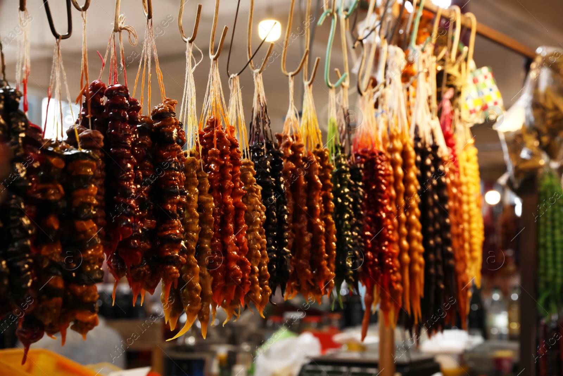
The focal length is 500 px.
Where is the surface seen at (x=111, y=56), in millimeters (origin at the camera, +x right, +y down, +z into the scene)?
(-290, -224, 855)

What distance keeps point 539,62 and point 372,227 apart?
5.39 ft

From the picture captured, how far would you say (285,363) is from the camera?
7.43ft

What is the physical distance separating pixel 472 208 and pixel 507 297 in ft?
10.1

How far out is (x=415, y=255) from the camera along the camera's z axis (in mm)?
1302

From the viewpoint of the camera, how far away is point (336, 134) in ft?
4.25

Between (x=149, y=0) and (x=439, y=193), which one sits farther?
(x=439, y=193)

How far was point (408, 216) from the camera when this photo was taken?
1328mm

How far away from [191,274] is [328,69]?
0.70 m

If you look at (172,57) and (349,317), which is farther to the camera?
(349,317)

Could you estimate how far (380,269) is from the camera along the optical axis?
49.4 inches

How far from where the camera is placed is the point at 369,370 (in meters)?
1.99

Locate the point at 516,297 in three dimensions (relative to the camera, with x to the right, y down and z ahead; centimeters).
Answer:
(191, 89, 406)

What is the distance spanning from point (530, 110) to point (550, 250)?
2.18 feet

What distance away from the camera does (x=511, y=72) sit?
3309 millimetres

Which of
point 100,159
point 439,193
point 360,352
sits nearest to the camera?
point 100,159

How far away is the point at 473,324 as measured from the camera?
14.0 ft

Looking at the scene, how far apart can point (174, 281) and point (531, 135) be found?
2.06 meters

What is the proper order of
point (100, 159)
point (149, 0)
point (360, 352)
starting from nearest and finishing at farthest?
1. point (100, 159)
2. point (149, 0)
3. point (360, 352)

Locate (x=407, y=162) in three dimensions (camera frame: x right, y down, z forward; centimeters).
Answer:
(34, -7, 135)

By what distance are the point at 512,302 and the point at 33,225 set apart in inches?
167

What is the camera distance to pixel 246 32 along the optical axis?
1.36 metres

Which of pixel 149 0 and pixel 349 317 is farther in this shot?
pixel 349 317
